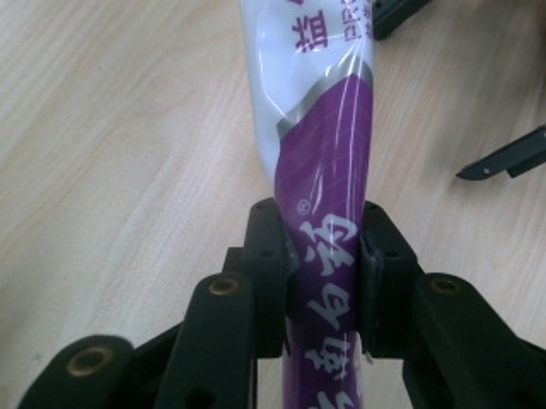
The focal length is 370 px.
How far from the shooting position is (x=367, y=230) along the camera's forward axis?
0.087 m

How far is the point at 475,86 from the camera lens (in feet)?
0.639

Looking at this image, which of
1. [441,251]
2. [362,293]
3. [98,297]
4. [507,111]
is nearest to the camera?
[362,293]

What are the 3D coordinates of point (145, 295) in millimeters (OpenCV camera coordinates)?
(-53, 38, 154)

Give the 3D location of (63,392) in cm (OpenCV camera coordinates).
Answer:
(-2.9, 2.6, 5.0)

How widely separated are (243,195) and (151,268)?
0.166 feet

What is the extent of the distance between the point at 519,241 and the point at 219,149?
151 millimetres

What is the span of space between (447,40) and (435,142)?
0.203ft

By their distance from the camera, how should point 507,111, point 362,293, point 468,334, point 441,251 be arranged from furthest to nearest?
1. point 507,111
2. point 441,251
3. point 362,293
4. point 468,334

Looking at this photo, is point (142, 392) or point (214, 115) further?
point (214, 115)

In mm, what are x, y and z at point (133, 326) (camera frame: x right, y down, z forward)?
(-57, 50, 151)

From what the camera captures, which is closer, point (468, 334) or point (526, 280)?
point (468, 334)

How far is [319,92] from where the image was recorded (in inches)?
3.07

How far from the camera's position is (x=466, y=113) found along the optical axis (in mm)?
190

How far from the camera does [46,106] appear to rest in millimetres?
166

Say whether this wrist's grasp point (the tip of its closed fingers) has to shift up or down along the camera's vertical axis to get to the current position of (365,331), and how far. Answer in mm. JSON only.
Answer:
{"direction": "down", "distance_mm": 22}

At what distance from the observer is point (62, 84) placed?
6.67 inches

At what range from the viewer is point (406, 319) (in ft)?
0.254

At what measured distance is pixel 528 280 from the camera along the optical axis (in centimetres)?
17.3

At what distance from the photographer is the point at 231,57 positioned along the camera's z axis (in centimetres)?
18.2

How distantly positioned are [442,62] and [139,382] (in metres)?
0.205

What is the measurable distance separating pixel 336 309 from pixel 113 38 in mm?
167

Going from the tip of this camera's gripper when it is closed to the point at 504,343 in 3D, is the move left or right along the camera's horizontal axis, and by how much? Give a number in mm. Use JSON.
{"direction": "right", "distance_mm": 23}

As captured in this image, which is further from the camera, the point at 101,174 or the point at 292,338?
the point at 101,174

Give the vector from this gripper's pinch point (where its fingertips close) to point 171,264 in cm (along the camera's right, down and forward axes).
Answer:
(-5.5, 1.9, 4.5)

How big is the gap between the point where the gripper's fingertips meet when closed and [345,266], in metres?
0.031

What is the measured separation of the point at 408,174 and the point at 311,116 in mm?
115
